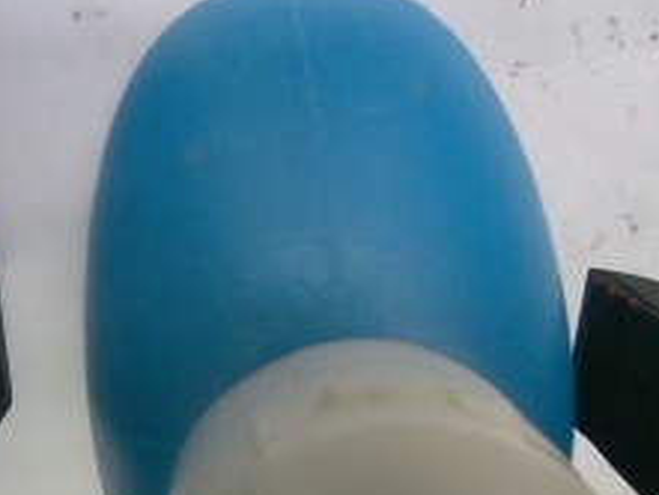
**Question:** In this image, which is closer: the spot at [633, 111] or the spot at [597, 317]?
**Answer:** The spot at [597, 317] is nearer.

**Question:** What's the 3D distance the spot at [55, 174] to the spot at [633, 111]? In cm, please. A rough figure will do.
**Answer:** That's roughly 21 cm.

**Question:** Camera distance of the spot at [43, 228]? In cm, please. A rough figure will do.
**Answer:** That's 23 cm.

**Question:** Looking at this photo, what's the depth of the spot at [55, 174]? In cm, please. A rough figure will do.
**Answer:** The camera is 22 cm from the spot at [55, 174].

